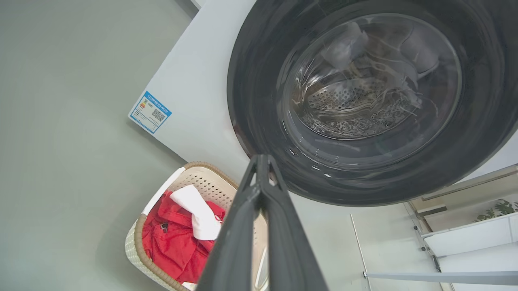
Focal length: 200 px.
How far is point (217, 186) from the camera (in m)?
0.477
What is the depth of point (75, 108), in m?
0.438
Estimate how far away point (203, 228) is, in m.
0.415
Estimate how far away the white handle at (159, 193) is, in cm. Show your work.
Actual size ~ 11.1 cm
Edge pixels: (143, 213), (182, 167)
Size in the image = sqrt((182 - 143)**2 + (213 - 167)**2) = 60 px
Distance = focal length * actual size / size in the image = 200 * 11.1 / 60 = 37.0 cm
